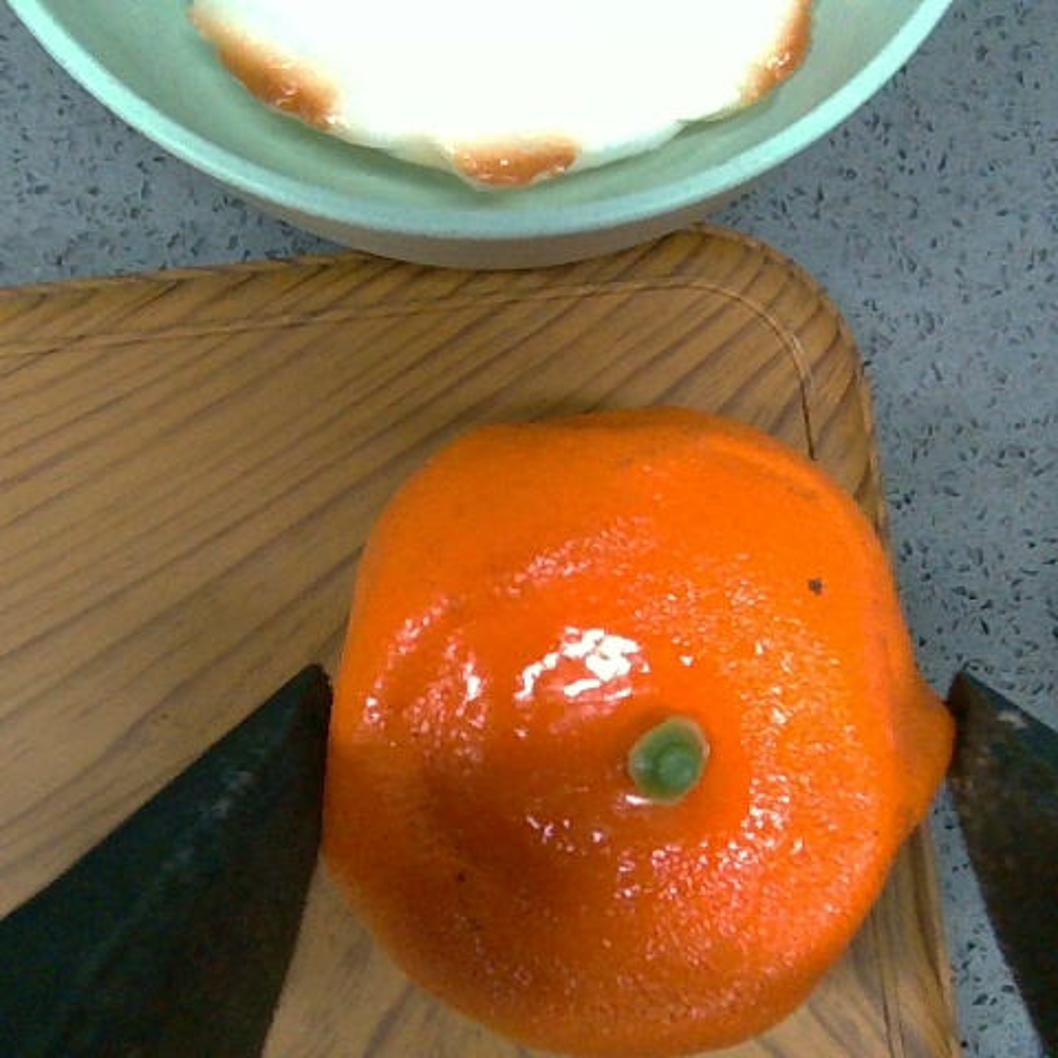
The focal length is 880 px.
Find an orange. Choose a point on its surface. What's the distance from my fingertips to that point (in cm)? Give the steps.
Where the fingertips would meet: at (634, 701), depth ~ 10.2 cm
Orange: at (635, 730), depth ~ 8.1 cm
Forward = object depth - fingertip depth = 8.1 - 10.2 = -2.1 cm
Right of the fingertips ~ -0.2 cm
Down from the fingertips ~ -0.1 cm
Distance = sqrt(forward**2 + right**2 + down**2) = sqrt((-2.1)**2 + (-0.2)**2 + (-0.1)**2) = 2.1 cm
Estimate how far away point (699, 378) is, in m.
0.145
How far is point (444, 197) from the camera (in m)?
0.129
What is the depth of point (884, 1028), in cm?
13.6
